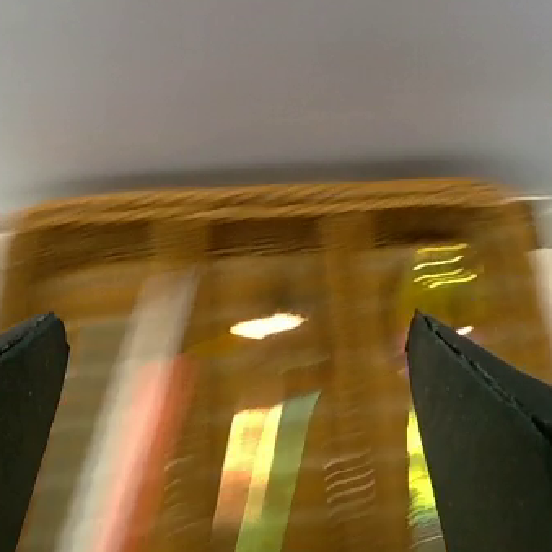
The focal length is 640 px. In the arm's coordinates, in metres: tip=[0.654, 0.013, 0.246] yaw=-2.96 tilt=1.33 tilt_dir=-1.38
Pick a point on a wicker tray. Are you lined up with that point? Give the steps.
Wicker tray: pixel (324, 240)
Where the gripper would land if it went straight down: (266, 459)
Offset right in the image ~ 0.034 m
Offset up in the image ~ 0.120 m
Image right, in the arm's axes = (cos(yaw), sin(yaw)) = (cos(-2.96), sin(-2.96)) = (-0.984, -0.181)
Image up, in the arm's axes = (-sin(yaw), cos(yaw)) = (0.181, -0.984)
Move = offset right * image right + offset up * image up = 0.034 * (-0.984, -0.181) + 0.120 * (0.181, -0.984) = (-0.012, -0.124) m
Target = tip + move = (0.654, 0.013) + (-0.012, -0.124) = (0.642, -0.111) m
Length of the move = sqrt((-0.012)**2 + (-0.124)**2) = 0.125 m
Lined up (within 0.02 m)? 0.125 >= 0.02, so no
